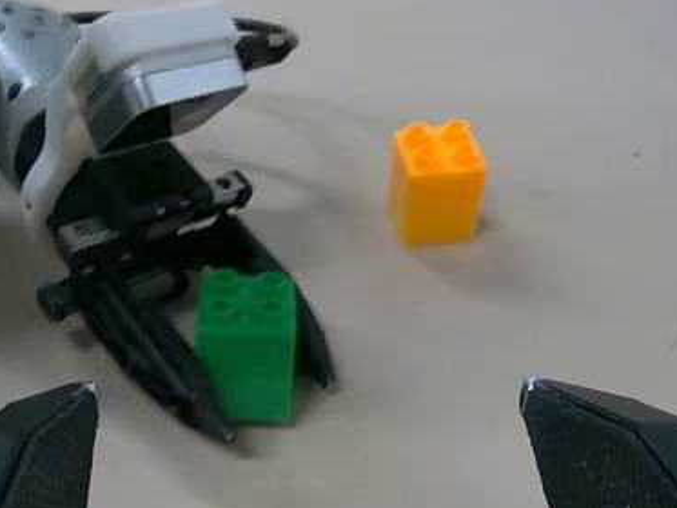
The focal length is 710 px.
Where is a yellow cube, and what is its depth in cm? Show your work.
Location: (440, 166)
Edge pixels: (432, 126), (442, 241)
Size in pixels = √((442 - 432)² + (241 - 126)²) = 115 px
Real size ≈ 4.5 cm
Depth = focal length × real size / size in pixels = 710 × 4.5 / 115 = 27.8 cm
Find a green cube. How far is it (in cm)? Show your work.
Location: (245, 316)
Edge pixels: (241, 419), (249, 276)
Size in pixels = √((249 - 241)² + (419 - 276)²) = 143 px
Real size ≈ 4.6 cm
Depth = focal length × real size / size in pixels = 710 × 4.6 / 143 = 22.8 cm
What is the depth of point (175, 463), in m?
0.231
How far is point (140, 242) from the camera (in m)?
0.241
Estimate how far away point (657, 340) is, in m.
0.247
